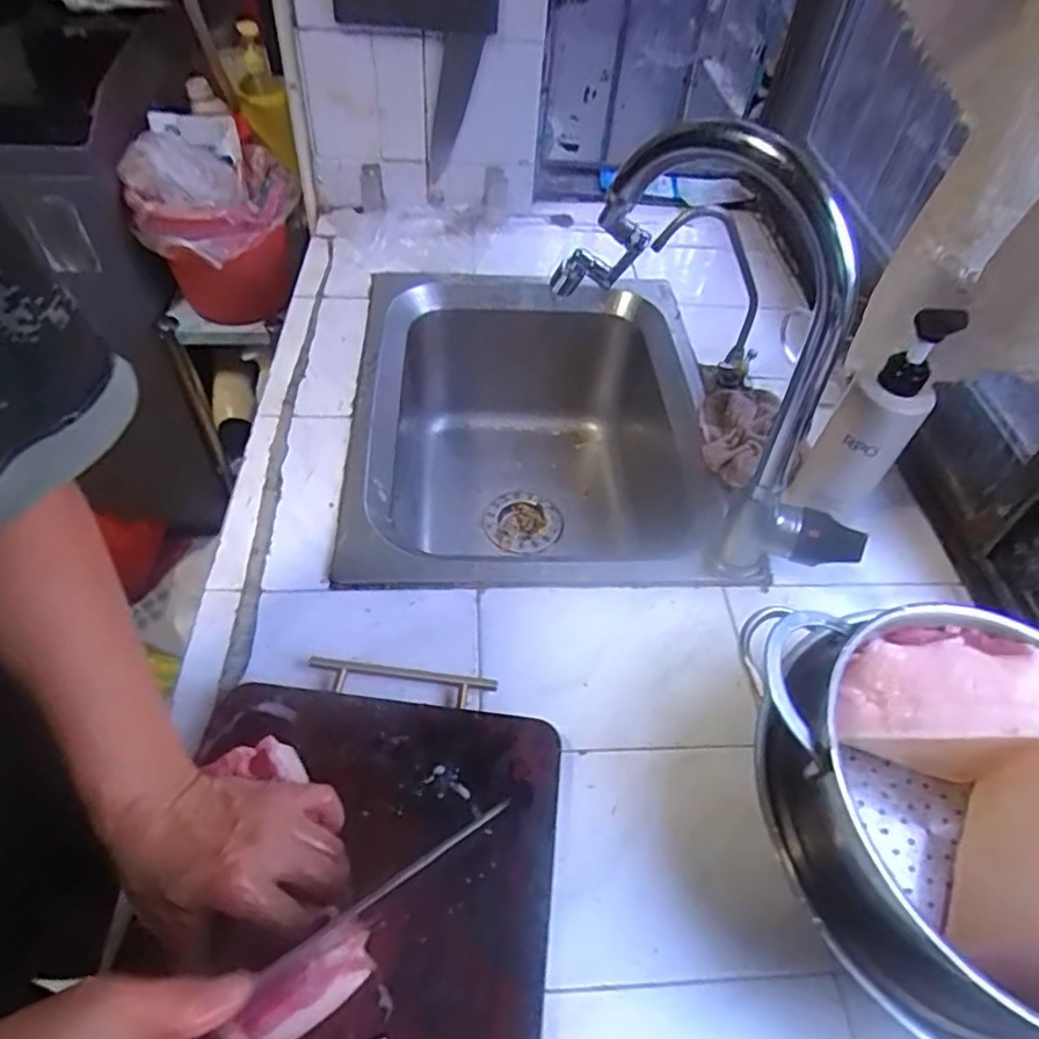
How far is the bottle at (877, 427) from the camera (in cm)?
62.3
